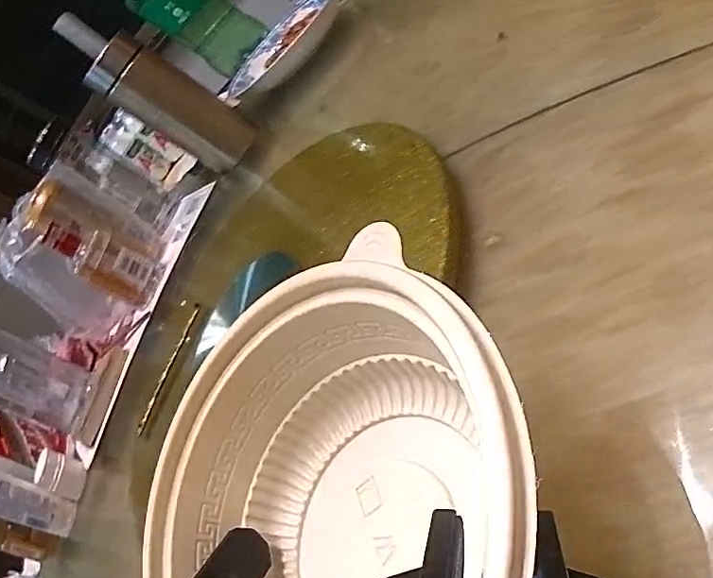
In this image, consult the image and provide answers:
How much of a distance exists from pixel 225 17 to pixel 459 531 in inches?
35.02

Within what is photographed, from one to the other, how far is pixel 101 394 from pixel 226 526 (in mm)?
410

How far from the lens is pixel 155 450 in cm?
41.5

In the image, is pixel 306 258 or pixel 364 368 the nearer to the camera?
pixel 364 368

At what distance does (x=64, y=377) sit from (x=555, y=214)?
53.9 cm

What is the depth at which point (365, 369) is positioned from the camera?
0.590 feet

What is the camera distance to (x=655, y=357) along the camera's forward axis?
0.610 ft

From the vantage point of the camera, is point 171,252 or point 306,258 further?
point 171,252

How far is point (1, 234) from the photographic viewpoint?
0.588m

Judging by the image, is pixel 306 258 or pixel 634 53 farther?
pixel 306 258

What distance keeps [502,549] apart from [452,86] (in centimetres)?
35.1

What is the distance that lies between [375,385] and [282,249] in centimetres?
23.5

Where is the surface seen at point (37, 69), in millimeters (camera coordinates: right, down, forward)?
(-961, -670, 1448)

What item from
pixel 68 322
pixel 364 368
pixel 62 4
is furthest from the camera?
pixel 62 4

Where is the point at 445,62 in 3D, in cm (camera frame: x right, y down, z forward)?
(5.9, -17.2, 41.5)

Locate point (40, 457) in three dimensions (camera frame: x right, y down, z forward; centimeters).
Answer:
(-33.2, 15.0, 51.6)

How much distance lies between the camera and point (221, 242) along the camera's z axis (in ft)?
1.634

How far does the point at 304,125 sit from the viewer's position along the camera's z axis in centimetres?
54.9

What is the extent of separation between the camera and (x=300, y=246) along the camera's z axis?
1.250 feet

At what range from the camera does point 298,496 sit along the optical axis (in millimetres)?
192

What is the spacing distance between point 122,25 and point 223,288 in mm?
1404

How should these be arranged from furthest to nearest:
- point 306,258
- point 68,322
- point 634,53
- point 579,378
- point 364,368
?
point 68,322 → point 306,258 → point 634,53 → point 579,378 → point 364,368

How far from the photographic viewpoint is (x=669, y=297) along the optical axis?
193 millimetres
